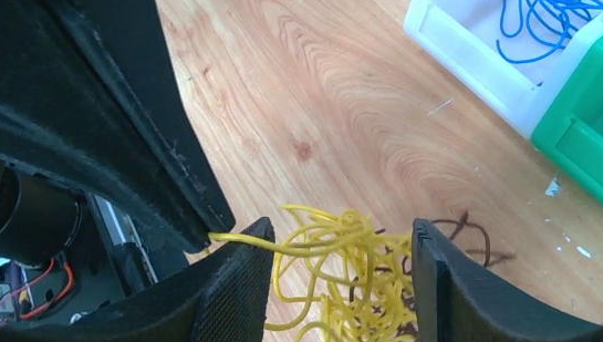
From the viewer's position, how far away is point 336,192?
0.333 metres

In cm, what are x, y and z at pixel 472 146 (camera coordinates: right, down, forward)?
(11.4, -1.6, 30.5)

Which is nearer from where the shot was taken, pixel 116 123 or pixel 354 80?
pixel 116 123

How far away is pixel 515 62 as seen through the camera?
1.009ft

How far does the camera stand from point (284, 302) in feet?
1.042

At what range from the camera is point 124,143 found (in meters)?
0.098

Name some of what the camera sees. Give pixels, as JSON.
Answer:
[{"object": "single yellow strand", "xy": [241, 237]}]

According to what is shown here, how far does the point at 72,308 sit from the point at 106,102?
0.334 meters

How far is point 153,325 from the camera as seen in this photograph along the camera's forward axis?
7.1 centimetres

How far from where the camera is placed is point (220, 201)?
12.2 centimetres

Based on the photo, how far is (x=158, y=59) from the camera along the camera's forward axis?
9.6cm

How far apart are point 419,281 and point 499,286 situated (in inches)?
1.37

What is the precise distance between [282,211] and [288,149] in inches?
1.91

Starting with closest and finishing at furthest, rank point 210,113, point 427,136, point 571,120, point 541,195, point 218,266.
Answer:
1. point 218,266
2. point 571,120
3. point 541,195
4. point 427,136
5. point 210,113

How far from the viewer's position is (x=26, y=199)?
0.355 metres

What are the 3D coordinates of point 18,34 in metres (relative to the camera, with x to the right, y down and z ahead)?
(-0.042, -0.020, 0.077)

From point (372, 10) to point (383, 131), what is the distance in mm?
111

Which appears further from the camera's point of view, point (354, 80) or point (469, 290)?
point (354, 80)
